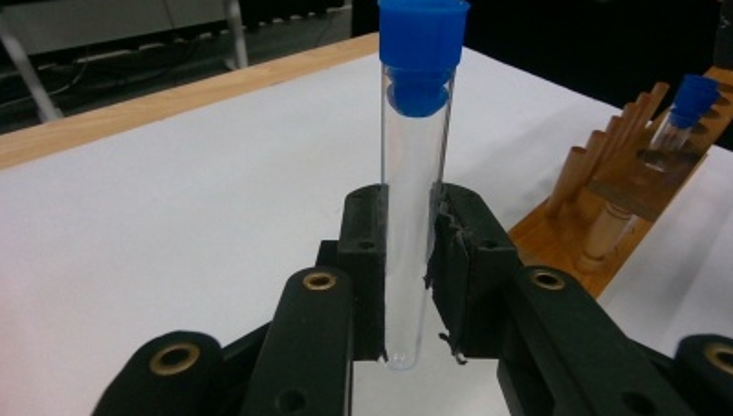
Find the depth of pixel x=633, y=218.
Approximately 0.219 meters
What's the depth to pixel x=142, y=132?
Approximately 0.361 meters
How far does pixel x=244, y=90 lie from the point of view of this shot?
Approximately 0.472 meters
